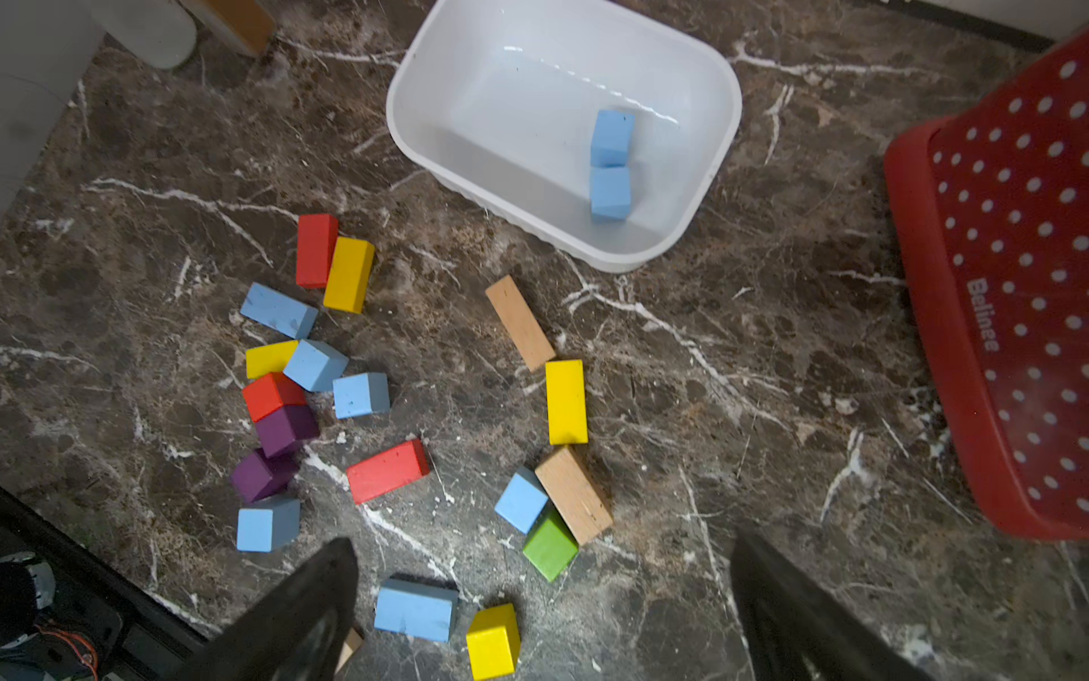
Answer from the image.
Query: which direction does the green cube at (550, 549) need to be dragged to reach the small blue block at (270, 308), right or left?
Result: left
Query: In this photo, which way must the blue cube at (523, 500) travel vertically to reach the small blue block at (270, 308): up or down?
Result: up
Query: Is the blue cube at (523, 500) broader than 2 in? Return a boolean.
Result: false
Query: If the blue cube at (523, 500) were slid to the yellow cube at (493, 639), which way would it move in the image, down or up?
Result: down
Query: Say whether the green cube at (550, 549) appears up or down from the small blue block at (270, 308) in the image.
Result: down
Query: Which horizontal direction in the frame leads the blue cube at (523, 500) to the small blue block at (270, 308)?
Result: left
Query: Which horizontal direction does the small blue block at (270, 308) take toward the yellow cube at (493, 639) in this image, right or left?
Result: right
